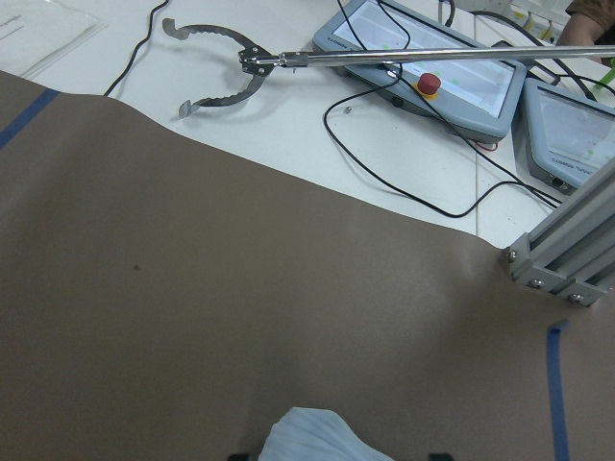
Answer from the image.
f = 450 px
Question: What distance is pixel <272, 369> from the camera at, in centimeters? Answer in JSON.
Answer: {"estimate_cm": 25.4}

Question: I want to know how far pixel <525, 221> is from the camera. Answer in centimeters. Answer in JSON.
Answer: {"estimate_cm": 53.6}

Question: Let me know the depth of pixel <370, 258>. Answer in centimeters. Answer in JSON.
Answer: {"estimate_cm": 31.8}

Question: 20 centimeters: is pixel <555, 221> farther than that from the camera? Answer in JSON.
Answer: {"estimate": true}

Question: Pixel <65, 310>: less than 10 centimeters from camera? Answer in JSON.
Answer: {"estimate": false}

